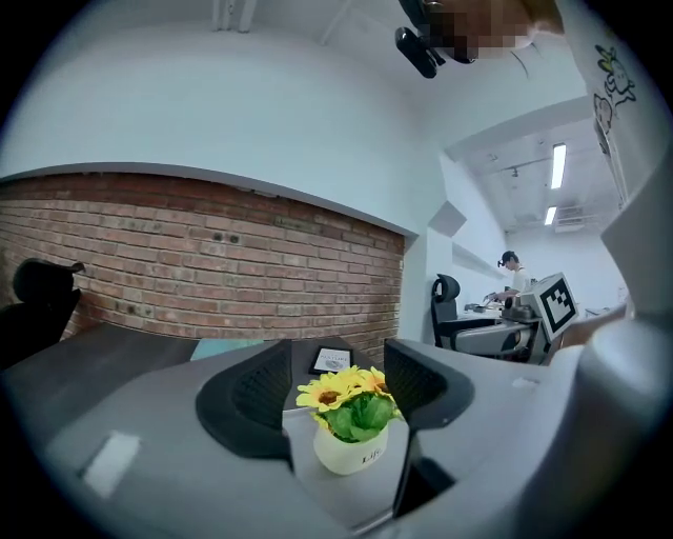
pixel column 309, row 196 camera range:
637 mm
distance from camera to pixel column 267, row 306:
648 mm
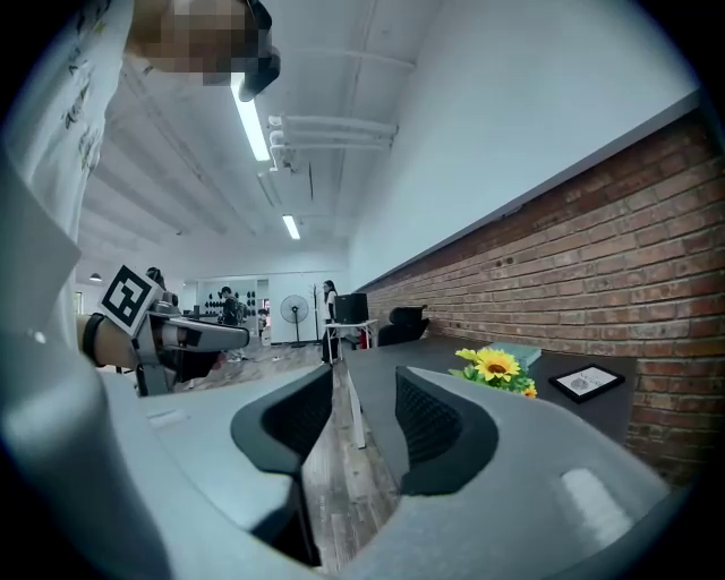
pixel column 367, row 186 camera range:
2511 mm
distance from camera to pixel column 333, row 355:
2782 mm
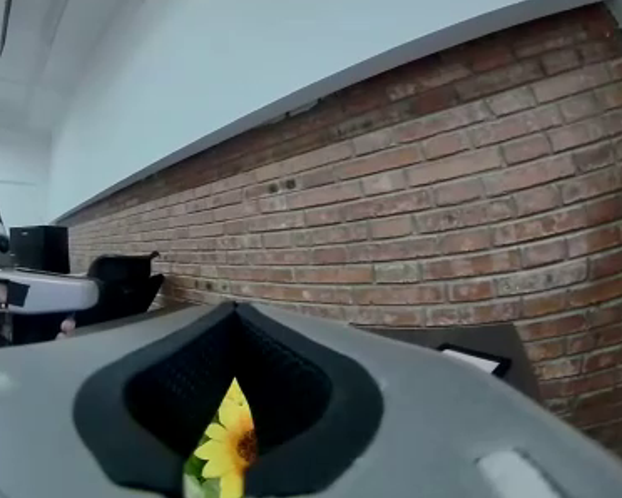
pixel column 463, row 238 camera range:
596 mm
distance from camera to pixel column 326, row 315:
787 mm
